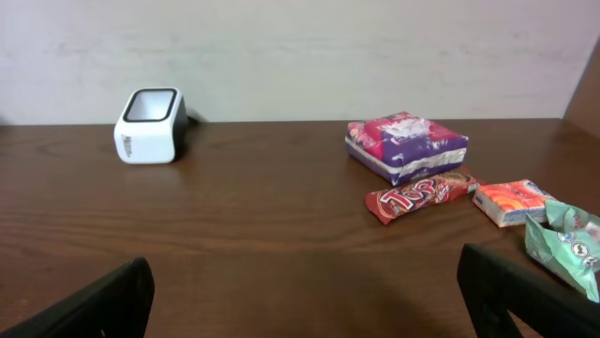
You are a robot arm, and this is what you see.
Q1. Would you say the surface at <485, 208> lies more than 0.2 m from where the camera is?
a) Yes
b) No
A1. a)

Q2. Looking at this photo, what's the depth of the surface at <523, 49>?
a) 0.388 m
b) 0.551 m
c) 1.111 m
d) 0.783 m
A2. b)

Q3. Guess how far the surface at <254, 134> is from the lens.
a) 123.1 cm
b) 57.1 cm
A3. b)

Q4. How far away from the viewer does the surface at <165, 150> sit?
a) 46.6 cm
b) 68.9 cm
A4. a)

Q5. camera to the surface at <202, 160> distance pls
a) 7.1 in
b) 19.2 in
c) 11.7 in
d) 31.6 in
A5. b)

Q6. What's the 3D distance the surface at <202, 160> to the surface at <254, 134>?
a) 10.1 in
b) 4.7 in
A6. b)

